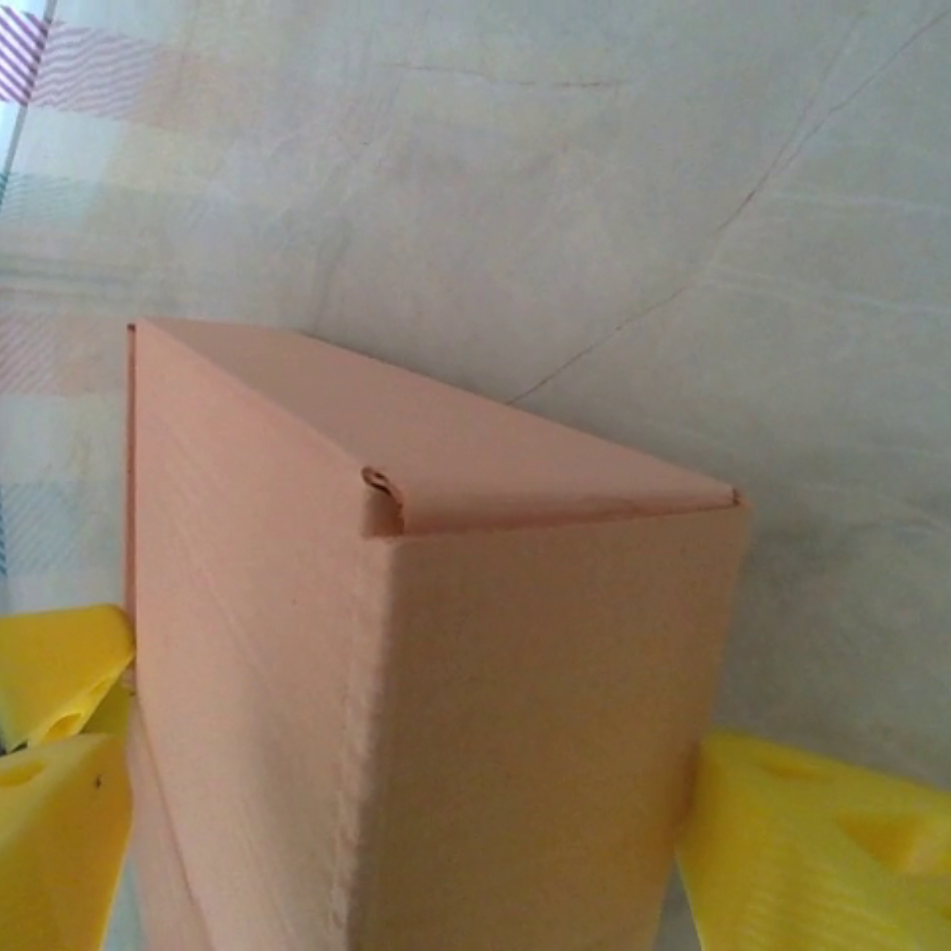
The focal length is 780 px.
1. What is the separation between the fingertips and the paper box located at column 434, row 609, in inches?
1.4
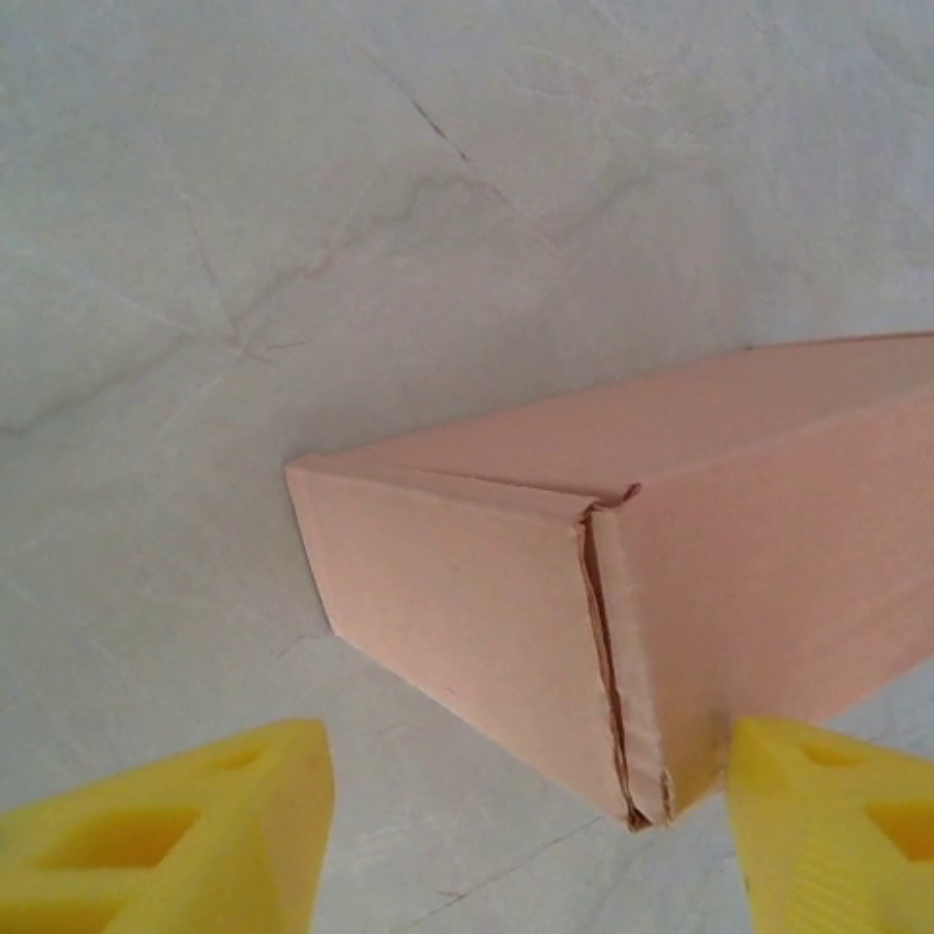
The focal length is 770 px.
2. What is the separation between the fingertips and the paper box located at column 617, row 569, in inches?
1.1
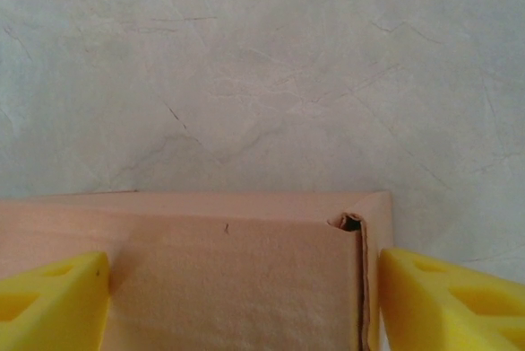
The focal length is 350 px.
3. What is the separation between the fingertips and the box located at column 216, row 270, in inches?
0.6
